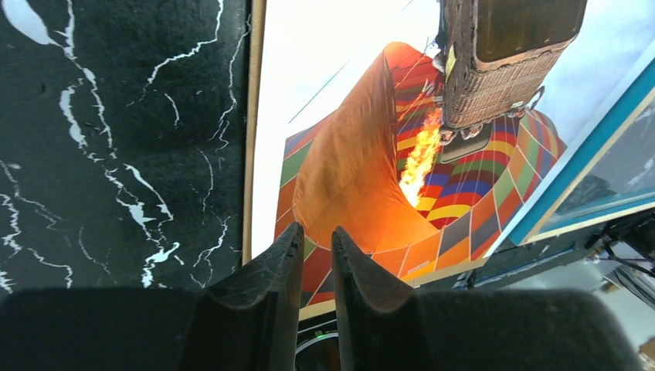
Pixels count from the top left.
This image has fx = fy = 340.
Checking: how far is pixel [190, 216] from pixel [447, 313]?
Options: 29 cm | 18 cm | 76 cm | 47 cm
Answer: 18 cm
Checking: how far is pixel [431, 184] from pixel [428, 263]?
Options: 19 cm | 13 cm | 9 cm
Answer: 13 cm
Checking: how far is pixel [246, 191] from pixel [50, 168]?
Options: 29 cm | 5 cm | 9 cm | 16 cm
Answer: 9 cm
Which object has the greater depth, pixel [50, 168] or pixel [190, 216]?
Options: pixel [50, 168] | pixel [190, 216]
Answer: pixel [190, 216]
Which one is less deep in the scene, pixel [428, 263] or pixel [431, 184]?
Options: pixel [431, 184] | pixel [428, 263]
Answer: pixel [431, 184]
How far does pixel [246, 191] lie from the point of view of this shot?
Options: 4 cm | 9 cm | 19 cm
Answer: 19 cm
How far into the scene is pixel [447, 313], counting from the camera?
Options: 3 cm | 2 cm
Answer: 3 cm
